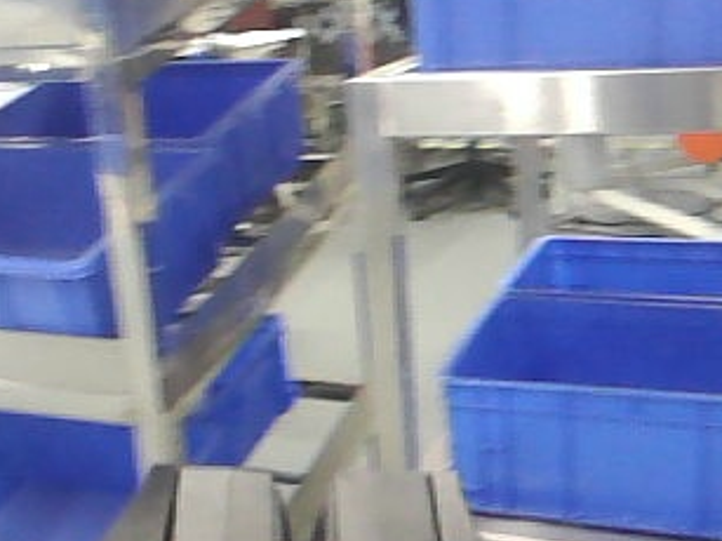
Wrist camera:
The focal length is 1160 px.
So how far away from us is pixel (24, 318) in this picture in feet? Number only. 4.4
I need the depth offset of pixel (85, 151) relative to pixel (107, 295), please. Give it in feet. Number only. 0.9
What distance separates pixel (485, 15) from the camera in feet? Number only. 3.7
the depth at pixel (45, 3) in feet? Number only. 4.0
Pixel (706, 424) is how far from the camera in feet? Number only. 4.0
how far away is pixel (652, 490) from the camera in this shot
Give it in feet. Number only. 4.1
